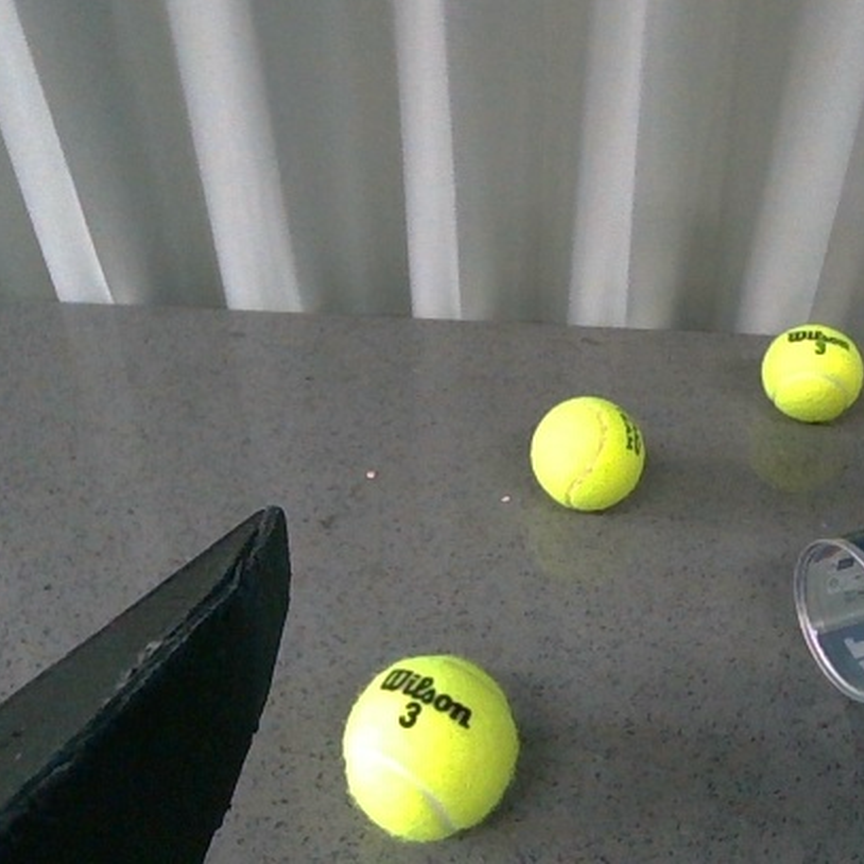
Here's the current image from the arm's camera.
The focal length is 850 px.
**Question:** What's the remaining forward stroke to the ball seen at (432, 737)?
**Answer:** 12.5 cm

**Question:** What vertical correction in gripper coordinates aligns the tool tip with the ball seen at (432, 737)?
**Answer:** 20.6 cm down

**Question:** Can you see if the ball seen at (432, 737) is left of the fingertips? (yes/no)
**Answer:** Yes

